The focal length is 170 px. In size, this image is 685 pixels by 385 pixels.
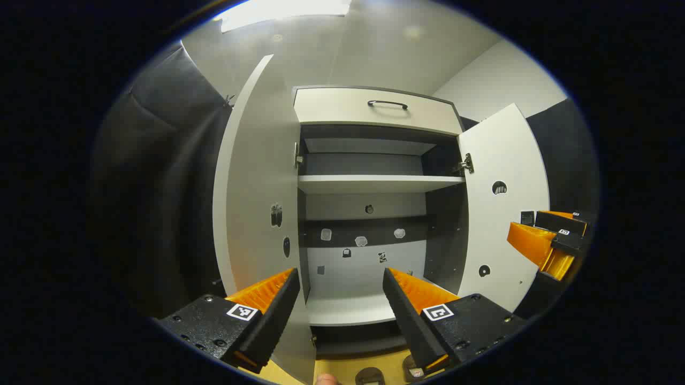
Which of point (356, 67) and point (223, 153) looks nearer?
point (223, 153)

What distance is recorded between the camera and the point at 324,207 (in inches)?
25.93

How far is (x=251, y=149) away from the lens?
0.148 metres

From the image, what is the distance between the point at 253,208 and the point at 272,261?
85 mm

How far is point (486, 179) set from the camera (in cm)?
34.5

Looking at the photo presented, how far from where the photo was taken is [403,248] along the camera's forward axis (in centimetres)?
65.2

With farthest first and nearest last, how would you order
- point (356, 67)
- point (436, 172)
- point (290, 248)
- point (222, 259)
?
point (356, 67), point (436, 172), point (290, 248), point (222, 259)

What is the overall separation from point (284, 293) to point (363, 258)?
592mm

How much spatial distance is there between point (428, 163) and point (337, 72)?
1745mm

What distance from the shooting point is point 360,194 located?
0.669m

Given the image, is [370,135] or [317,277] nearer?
[370,135]

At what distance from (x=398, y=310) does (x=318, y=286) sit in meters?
0.640

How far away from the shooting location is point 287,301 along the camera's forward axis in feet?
0.317

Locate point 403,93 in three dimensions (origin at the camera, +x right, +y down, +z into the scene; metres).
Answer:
(0.210, -0.391, 0.458)

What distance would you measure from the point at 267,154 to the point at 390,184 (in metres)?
0.377

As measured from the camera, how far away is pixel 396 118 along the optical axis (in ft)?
1.429

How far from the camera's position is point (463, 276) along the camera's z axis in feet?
1.264

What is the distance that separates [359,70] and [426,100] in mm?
1631

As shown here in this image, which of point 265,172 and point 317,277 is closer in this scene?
point 265,172

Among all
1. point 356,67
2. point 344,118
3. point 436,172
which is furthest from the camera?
point 356,67

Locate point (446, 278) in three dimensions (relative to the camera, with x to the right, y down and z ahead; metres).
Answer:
(0.387, 0.353, 0.478)

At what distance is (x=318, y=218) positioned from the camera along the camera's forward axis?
0.653 metres

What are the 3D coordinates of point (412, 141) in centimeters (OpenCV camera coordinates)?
(25.5, -21.5, 55.0)
